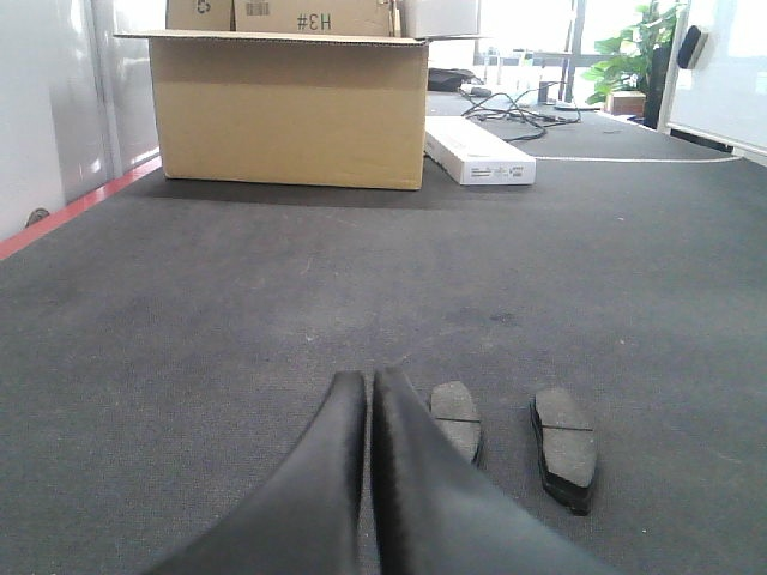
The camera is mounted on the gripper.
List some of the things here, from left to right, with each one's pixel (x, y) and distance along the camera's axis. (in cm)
- large cardboard box: [249, 107]; 98.3 cm
- white rectangular box: [471, 155]; 110.1 cm
- black cable: [539, 121]; 193.9 cm
- black whiteboard eraser: [690, 48]; 163.0 cm
- whiteboard: [723, 98]; 151.2 cm

